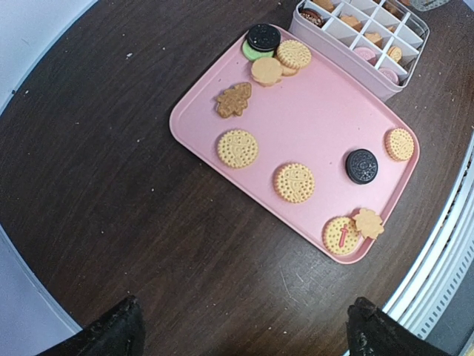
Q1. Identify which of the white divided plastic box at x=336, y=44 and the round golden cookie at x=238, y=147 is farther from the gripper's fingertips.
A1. white divided plastic box

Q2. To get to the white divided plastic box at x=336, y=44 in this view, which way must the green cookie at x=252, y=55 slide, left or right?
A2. right

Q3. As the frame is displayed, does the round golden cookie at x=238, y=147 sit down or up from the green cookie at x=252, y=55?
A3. down

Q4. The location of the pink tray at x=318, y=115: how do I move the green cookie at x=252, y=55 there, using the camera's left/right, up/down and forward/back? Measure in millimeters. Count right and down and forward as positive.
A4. +87, +84, +3

